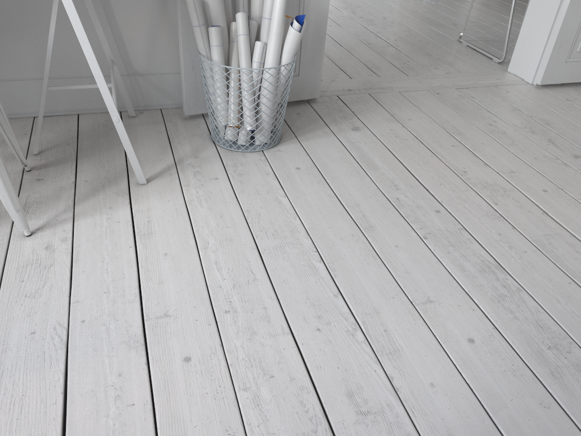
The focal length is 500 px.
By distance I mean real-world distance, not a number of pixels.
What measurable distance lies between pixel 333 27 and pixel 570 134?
6.10ft

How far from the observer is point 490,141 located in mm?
2222

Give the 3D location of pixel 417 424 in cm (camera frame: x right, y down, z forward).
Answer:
(27, 44, 107)

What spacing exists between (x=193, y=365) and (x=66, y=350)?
0.30m

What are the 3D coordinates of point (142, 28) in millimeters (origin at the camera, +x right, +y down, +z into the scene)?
(-608, -771, 2063)

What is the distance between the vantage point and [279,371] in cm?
115

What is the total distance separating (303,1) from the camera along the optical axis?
6.98 ft

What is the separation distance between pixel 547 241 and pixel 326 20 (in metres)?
1.30

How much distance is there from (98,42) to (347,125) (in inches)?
43.3

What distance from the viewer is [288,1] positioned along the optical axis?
6.88ft

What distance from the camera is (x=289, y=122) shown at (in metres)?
2.24

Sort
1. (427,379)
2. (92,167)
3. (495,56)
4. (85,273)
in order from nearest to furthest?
(427,379)
(85,273)
(92,167)
(495,56)

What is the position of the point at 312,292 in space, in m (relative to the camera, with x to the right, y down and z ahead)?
(0.06, 0.21, 1.37)

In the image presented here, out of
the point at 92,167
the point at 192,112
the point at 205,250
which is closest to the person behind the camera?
the point at 205,250

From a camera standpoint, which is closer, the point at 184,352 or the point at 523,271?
the point at 184,352

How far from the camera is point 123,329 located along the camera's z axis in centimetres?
122

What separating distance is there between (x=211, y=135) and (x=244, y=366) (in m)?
1.17

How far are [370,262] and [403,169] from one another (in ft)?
2.00

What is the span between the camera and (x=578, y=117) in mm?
2514

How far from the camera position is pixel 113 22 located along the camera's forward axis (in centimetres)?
202

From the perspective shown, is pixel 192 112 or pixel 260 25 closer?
pixel 260 25

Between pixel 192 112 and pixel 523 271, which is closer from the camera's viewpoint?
pixel 523 271

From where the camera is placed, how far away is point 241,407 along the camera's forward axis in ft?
3.51
